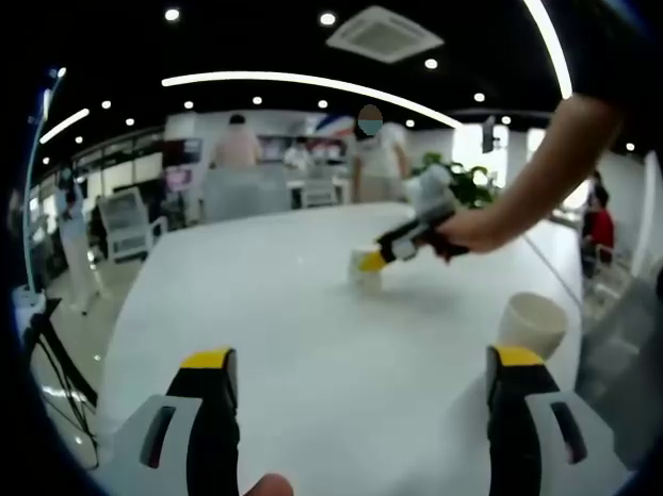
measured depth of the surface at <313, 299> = 38.8cm.
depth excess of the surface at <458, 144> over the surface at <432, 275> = 446.6cm.
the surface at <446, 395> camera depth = 18.5cm.
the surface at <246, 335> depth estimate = 29.4cm.
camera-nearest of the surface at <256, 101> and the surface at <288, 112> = The surface at <256, 101>.
